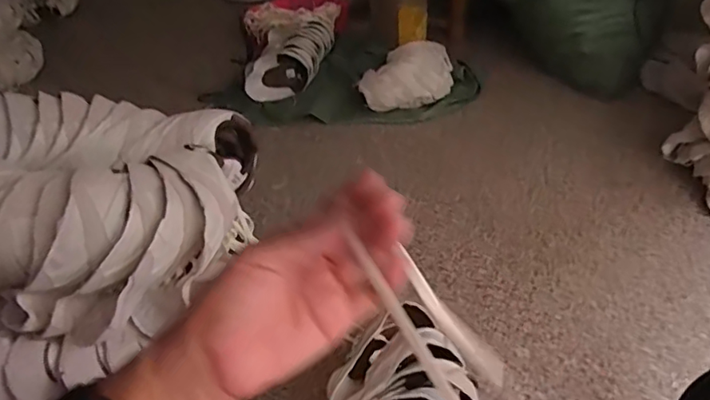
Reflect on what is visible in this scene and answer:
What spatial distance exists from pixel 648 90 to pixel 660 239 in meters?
0.677

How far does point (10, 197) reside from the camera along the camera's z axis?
0.602m

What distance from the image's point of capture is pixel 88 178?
2.015ft

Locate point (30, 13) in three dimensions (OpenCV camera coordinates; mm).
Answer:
(-1102, -632, 1929)

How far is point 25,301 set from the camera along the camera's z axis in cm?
60.1

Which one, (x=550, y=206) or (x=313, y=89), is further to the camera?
(x=313, y=89)

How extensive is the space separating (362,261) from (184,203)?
15.29 inches

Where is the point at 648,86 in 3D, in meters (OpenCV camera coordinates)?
(0.878, -0.339, 1.668)

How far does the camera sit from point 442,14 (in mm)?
2002

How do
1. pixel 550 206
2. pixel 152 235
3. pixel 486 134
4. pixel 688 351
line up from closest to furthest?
pixel 152 235, pixel 688 351, pixel 550 206, pixel 486 134

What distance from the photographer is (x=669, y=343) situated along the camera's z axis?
3.204 feet

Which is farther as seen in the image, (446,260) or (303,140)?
(303,140)

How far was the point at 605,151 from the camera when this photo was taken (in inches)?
56.35

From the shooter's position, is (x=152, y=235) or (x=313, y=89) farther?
(x=313, y=89)

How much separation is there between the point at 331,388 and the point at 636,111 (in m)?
1.246

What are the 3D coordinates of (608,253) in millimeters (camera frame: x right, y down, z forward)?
(522, 110, 1150)

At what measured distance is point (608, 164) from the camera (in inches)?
54.75

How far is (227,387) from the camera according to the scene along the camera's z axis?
0.303 meters

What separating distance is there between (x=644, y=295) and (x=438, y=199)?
18.43 inches

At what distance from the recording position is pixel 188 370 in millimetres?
297

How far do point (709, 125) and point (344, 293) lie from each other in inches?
45.53

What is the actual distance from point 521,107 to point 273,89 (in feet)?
2.390

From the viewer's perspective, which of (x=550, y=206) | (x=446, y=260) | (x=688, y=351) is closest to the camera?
(x=688, y=351)
